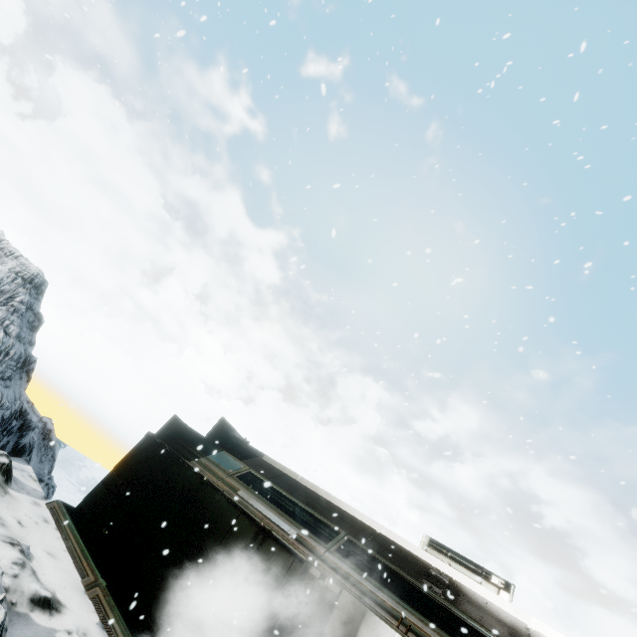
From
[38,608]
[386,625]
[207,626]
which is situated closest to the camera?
[386,625]

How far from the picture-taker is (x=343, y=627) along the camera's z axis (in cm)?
521

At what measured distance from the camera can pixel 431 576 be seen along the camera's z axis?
7.45 meters

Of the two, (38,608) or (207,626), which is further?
(207,626)

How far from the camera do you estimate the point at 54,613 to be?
5430 millimetres

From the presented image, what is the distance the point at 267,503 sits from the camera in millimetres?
8203

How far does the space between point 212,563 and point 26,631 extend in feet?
9.91

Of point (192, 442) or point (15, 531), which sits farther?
point (192, 442)

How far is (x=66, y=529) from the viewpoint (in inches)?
319

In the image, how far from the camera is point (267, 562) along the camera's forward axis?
258 inches

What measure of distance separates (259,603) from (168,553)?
8.90ft

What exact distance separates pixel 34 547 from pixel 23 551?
819 mm

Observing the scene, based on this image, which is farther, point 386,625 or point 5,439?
point 5,439

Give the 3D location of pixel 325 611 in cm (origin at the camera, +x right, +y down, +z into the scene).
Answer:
(14, 533, 580)

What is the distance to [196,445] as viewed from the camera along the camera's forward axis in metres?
10.7

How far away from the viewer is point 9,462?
26.8ft

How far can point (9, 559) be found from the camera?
18.5 feet

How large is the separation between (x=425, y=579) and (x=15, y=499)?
33.2 feet

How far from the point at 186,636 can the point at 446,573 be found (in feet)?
19.5

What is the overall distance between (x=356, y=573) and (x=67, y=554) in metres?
6.65

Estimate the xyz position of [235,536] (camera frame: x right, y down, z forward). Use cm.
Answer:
(-187, 492, 718)

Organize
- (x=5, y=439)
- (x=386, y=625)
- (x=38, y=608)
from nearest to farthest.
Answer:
(x=386, y=625) → (x=38, y=608) → (x=5, y=439)

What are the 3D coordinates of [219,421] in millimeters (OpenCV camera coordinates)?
(-4037, 4200, 12984)
